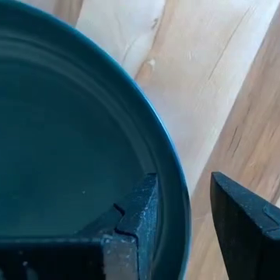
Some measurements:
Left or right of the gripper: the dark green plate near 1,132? left
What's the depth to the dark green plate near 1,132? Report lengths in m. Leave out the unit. 0.14
